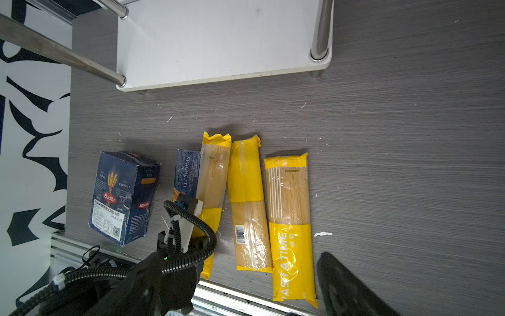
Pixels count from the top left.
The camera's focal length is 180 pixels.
the barcode seen at 240,234 lateral displacement from the fingertips: Left: 1 cm
remaining fingertip advance to the barcode seen at 240,234: 21 cm
